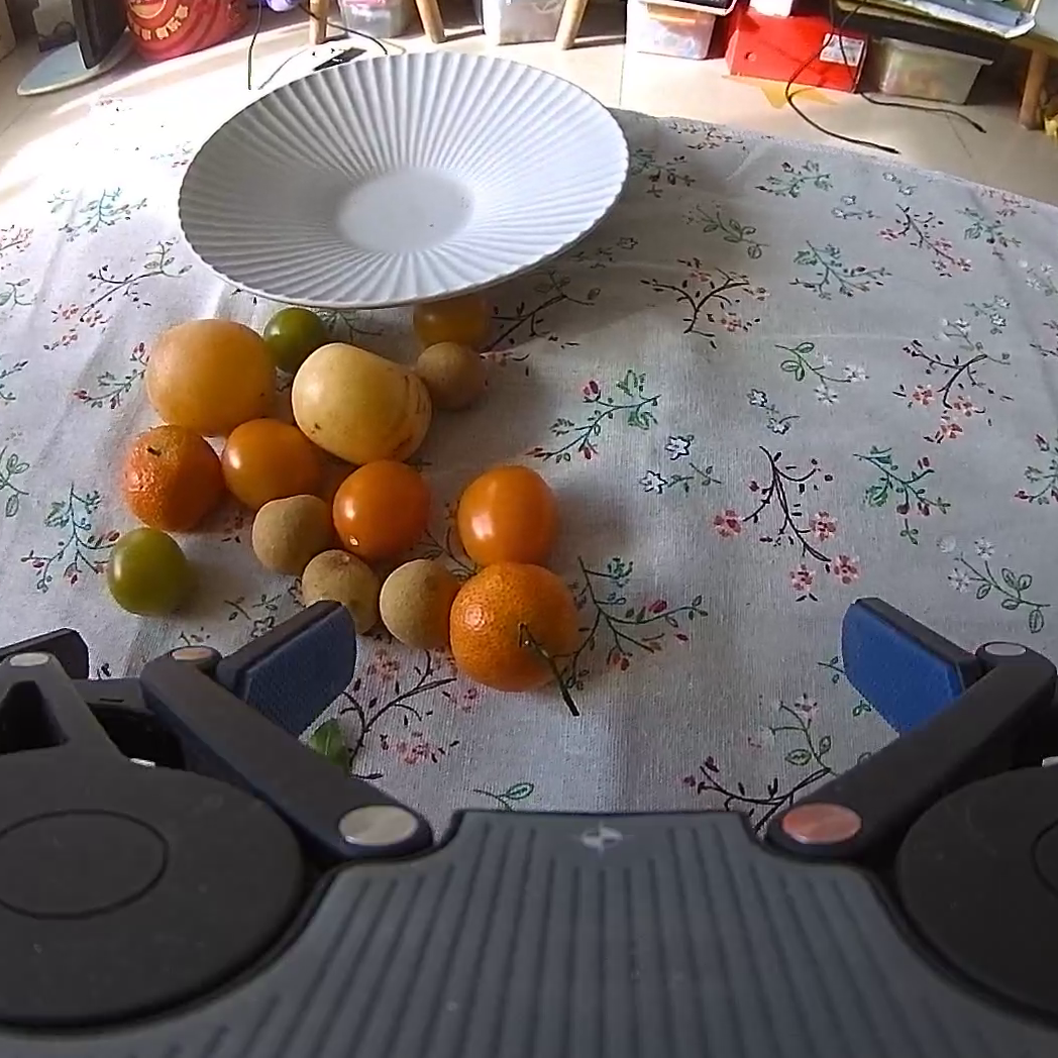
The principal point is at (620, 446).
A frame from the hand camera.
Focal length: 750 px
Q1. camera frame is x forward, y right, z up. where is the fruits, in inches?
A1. (8.7, -2.6, -1.0)

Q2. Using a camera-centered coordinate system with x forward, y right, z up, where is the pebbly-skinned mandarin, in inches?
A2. (7.6, -0.9, -2.0)

